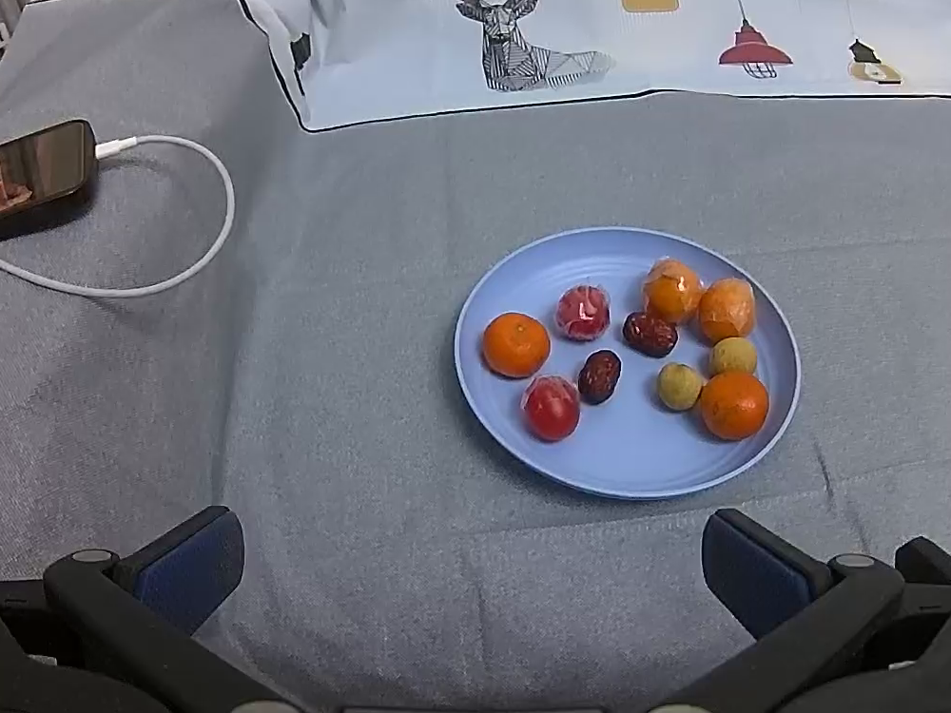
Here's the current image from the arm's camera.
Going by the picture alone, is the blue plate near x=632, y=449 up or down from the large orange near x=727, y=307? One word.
Down.
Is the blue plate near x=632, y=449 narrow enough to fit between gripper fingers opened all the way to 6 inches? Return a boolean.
False
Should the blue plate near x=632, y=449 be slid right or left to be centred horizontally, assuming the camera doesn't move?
Left.
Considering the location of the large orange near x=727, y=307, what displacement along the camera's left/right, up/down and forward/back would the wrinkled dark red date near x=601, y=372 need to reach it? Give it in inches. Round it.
3 inches right / 1 inch up / 1 inch forward.
